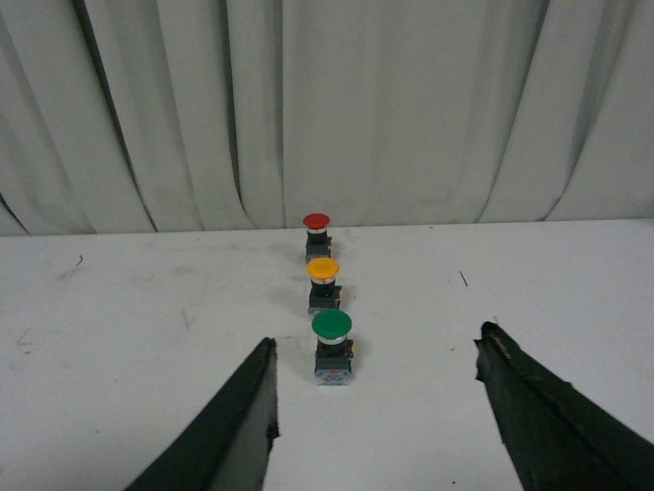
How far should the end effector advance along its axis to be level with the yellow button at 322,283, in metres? That'd be 0.317 metres.
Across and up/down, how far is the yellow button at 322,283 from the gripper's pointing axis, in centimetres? Shift 1.5 centimetres to the left and 20.2 centimetres down.
